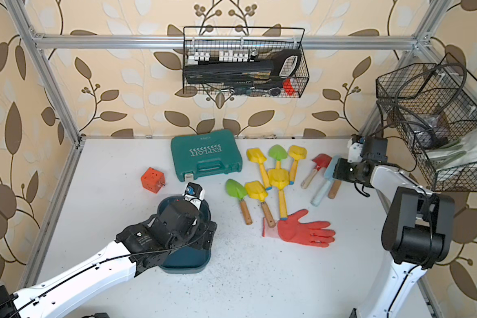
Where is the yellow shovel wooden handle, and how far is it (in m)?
(297, 153), 1.155 m
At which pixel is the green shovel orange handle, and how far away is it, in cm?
(276, 152), 117.2 cm
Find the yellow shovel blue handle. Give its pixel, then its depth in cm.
(254, 155), 115.1 cm
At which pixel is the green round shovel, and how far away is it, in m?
(233, 187), 1.059 m
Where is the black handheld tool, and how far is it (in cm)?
(278, 64), 84.3 cm
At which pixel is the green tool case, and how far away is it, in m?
(210, 152), 1.114 m
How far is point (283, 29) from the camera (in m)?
0.924
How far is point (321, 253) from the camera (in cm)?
92.3
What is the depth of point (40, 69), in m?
0.989
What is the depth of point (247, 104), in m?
1.136
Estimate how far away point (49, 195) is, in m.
1.090
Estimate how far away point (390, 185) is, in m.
0.663
